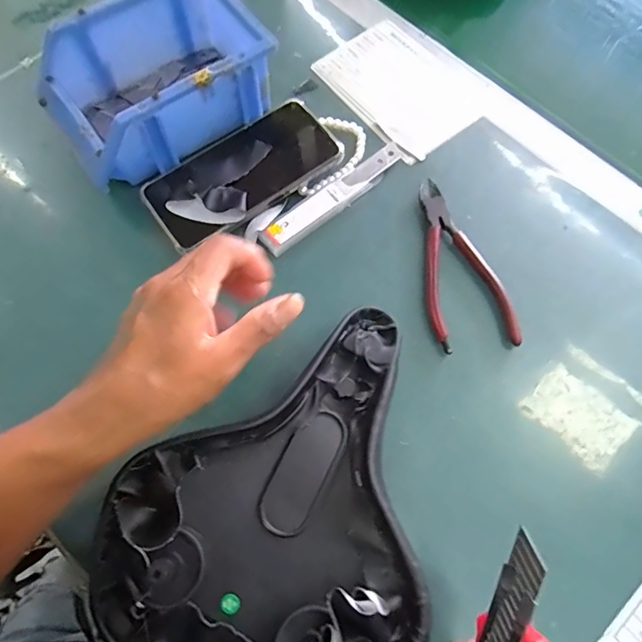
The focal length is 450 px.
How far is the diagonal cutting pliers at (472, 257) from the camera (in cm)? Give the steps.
Edges: (424, 181), (518, 346)
True size across the view ≈ 15.9 cm
Apparent size = sqrt((518 - 424)^2 + (346 - 181)^2) = 190 px
Distance = focal length * true size / apparent size = 450 * 15.9 / 190 = 37.7 cm
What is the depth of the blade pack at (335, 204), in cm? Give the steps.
Edges: (265, 246), (400, 150)
True size across the view ≈ 14.4 cm
Apparent size = sqrt((400 - 265)^2 + (246 - 150)^2) = 166 px
Distance = focal length * true size / apparent size = 450 * 14.4 / 166 = 39.0 cm
